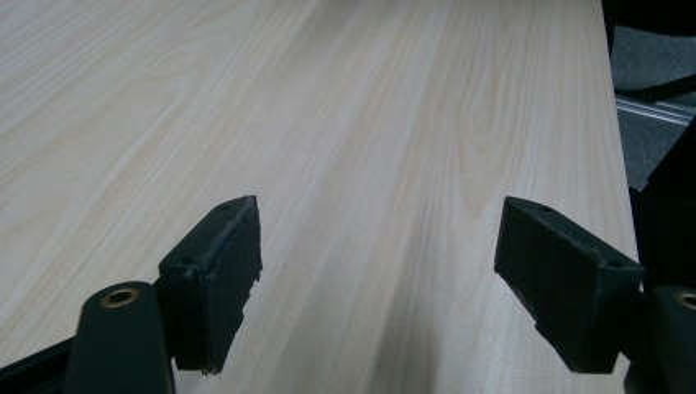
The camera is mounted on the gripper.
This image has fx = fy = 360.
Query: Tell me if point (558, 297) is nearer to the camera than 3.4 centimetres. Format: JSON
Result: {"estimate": false}
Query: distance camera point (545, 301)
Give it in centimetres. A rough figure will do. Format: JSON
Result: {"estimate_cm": 8}
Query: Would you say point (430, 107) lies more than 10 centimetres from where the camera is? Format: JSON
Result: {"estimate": true}
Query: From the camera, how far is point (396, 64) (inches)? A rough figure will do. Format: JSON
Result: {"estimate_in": 8}
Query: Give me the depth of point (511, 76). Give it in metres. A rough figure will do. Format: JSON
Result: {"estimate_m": 0.21}
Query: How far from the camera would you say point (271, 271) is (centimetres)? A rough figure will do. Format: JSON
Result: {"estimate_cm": 14}
